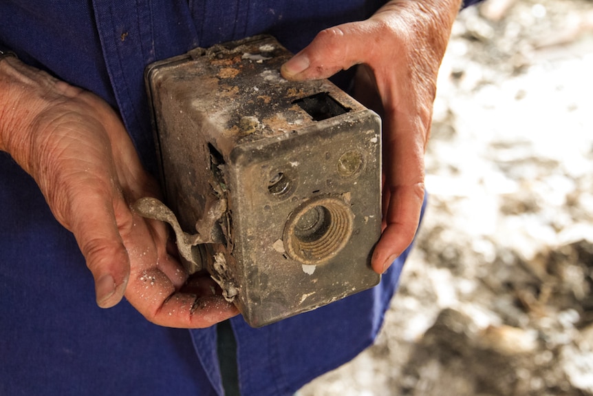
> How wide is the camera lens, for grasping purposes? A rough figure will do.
Approx. 0.04 m.
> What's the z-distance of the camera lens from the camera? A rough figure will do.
Approx. 0.57 m.
